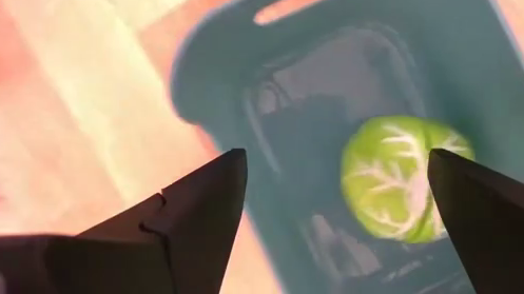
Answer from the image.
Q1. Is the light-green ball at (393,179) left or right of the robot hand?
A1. right

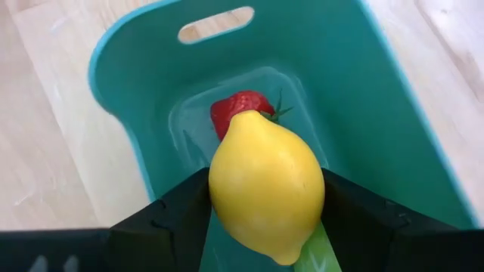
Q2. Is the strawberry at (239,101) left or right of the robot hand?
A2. left

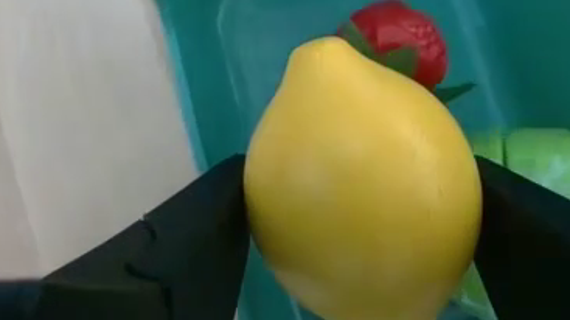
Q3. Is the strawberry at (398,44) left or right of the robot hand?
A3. right

